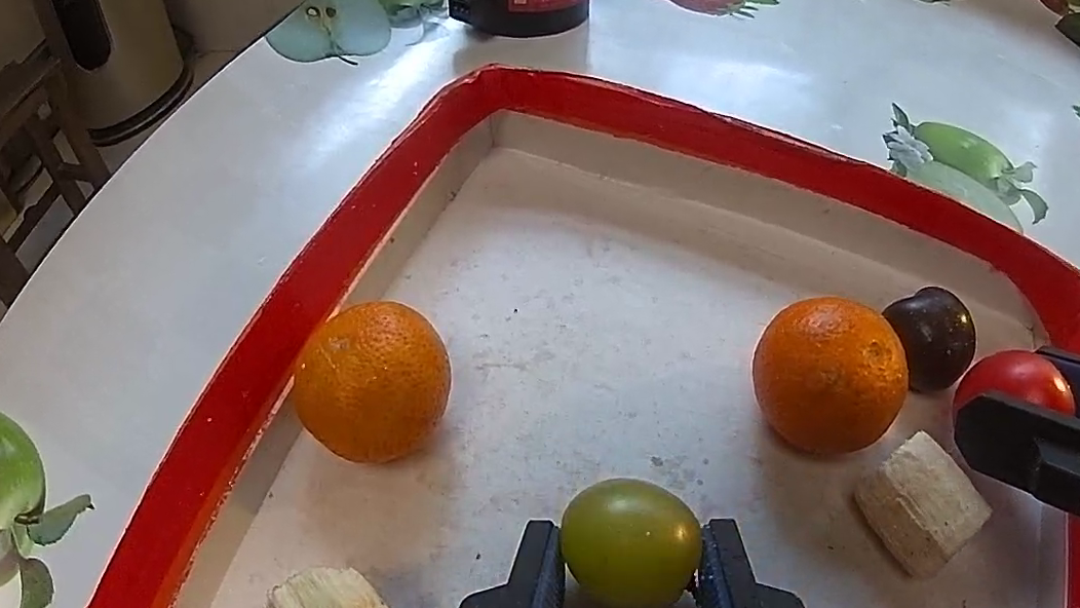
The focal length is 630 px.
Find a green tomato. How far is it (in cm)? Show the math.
Pixel: (631, 556)
Endpoints: (560, 540), (702, 550)
Size in the image = sqrt((702 - 560)^2 + (550 - 540)^2) = 142 px
Physical size: about 2.7 cm
Depth = focal length * physical size / size in the image = 630 * 2.7 / 142 = 12.0 cm
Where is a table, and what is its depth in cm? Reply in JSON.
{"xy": [814, 42], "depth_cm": 26.6}
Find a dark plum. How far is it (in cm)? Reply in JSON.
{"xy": [932, 337], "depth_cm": 14.8}
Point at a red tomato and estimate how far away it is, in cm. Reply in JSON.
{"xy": [1019, 376], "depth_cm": 12.8}
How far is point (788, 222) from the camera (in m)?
0.186
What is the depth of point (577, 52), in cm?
23.9
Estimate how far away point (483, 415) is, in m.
0.147
